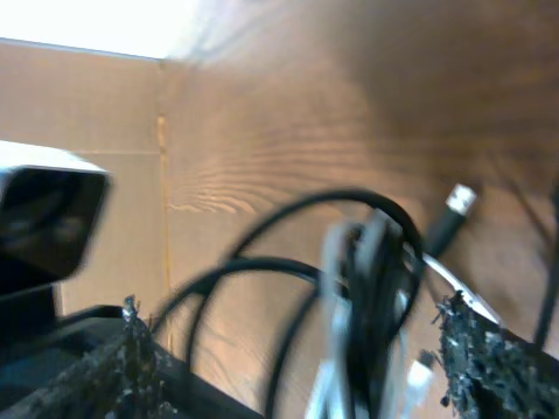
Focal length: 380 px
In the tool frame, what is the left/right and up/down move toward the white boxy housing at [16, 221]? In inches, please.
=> The gripper should go 3.0 in left and 0.9 in up.
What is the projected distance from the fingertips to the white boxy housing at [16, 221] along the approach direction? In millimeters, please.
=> Around 24 mm to go.
